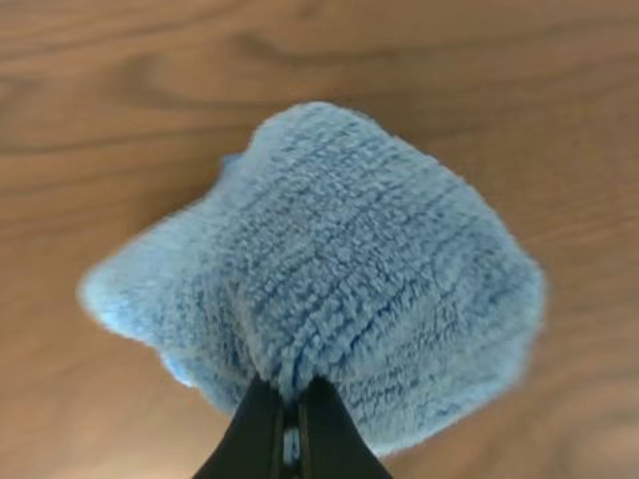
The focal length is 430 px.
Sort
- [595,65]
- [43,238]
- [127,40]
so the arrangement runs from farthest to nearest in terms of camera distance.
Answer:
1. [595,65]
2. [127,40]
3. [43,238]

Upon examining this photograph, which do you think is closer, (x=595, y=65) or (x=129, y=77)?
(x=129, y=77)

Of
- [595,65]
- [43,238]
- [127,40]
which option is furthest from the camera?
[595,65]

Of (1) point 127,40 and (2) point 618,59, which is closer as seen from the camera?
(1) point 127,40

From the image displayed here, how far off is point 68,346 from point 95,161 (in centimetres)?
10.6

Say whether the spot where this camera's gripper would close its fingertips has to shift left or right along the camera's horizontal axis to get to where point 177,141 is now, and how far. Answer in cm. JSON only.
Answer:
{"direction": "left", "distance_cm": 7.5}

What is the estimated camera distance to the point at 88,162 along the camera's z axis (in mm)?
240

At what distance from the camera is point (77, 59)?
24.9 cm

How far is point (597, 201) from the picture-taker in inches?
10.26

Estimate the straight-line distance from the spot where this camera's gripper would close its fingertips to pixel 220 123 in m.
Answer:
0.193

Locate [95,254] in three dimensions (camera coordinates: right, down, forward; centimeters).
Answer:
(-12.7, 0.9, 23.3)

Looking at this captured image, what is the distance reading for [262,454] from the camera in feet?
0.198

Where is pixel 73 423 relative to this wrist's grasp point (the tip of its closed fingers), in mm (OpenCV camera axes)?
(-123, 64, 125)

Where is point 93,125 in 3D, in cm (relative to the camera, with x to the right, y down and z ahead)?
(-13.4, -6.7, 24.4)

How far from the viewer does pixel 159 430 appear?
0.730 ft

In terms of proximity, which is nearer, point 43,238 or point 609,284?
point 43,238

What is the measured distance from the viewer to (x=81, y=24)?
9.94 inches

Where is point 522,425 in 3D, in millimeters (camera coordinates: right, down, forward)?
(107, 99, 238)

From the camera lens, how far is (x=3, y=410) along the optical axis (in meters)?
0.217

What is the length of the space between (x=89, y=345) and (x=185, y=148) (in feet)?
0.402

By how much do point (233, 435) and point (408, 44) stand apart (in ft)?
0.850

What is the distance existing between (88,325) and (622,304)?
0.296 m

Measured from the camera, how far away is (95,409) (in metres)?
0.221

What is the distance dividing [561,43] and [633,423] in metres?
0.221

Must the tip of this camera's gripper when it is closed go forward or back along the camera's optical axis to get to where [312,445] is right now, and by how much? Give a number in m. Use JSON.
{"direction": "back", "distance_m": 0.032}

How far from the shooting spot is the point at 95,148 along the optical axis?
0.242m

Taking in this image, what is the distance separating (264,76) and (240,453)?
9.27 inches
